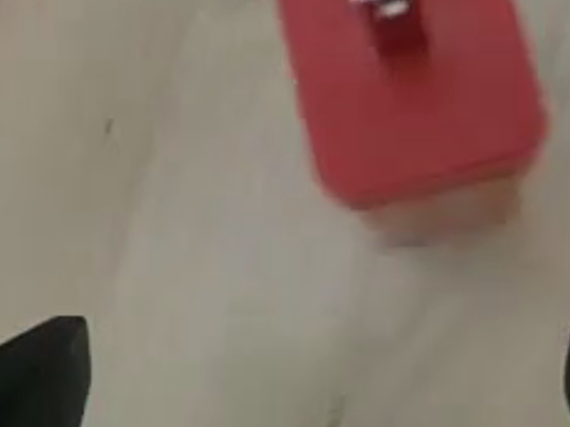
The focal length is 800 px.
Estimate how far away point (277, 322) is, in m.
0.150
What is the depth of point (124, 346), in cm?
15.8
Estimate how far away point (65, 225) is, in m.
0.166
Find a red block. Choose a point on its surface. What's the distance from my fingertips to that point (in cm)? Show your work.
Where the fingertips would meet: at (323, 355), depth ≈ 11.0 cm
Red block: at (420, 99), depth ≈ 9.3 cm
Forward = object depth - fingertip depth = 9.3 - 11.0 = -1.7 cm
Right of the fingertips ≈ 1.0 cm
Down from the fingertips ≈ -3.2 cm
Straight-line distance = sqrt(forward^2 + right^2 + down^2) = sqrt((-1.7)^2 + 1.0^2 + (-3.2)^2) = 3.8 cm
